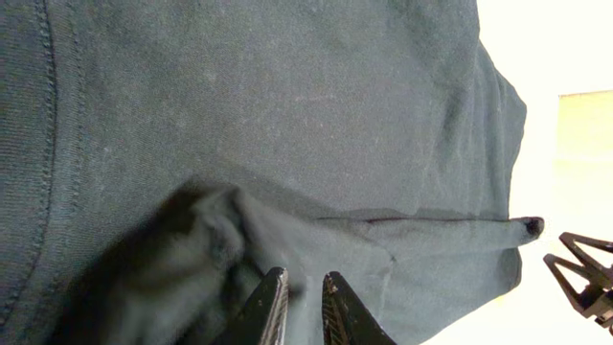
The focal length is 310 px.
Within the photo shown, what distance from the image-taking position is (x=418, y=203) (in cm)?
28.6

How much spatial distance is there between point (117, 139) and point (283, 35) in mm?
100

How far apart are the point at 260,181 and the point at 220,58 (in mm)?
62

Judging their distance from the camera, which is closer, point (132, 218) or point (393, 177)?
point (132, 218)

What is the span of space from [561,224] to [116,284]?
3.299ft

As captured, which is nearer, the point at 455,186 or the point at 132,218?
the point at 132,218

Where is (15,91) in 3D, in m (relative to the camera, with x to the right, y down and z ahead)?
(-0.091, -0.026, 0.096)

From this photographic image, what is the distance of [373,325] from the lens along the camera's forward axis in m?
0.061

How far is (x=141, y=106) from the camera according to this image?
0.396 ft

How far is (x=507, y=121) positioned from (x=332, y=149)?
40.4 centimetres

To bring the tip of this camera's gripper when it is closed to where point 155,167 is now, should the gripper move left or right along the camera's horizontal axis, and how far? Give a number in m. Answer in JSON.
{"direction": "left", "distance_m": 0.061}

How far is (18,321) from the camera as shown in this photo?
100 millimetres

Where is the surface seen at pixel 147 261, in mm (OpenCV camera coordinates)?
(-64, 35, 123)

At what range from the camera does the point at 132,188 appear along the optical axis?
12.0 cm

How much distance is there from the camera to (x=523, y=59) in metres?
0.524

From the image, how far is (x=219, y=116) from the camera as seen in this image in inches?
5.67

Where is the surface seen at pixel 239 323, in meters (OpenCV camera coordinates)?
(-0.013, 0.029, 0.061)

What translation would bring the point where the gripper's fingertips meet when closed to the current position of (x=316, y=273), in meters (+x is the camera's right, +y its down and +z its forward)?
(0.006, 0.027, 0.093)

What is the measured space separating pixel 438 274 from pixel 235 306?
24.7 centimetres

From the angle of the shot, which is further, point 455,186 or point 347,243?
point 455,186

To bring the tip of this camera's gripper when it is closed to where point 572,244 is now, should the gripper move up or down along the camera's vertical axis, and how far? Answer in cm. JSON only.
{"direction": "down", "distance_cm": 6.2}

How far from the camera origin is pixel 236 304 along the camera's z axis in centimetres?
14.5

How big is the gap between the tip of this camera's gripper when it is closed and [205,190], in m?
0.070

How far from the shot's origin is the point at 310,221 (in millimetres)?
187

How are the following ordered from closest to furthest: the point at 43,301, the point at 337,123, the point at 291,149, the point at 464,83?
the point at 43,301, the point at 291,149, the point at 337,123, the point at 464,83

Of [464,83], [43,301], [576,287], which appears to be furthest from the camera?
[576,287]

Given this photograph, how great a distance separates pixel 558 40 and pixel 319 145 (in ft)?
2.124
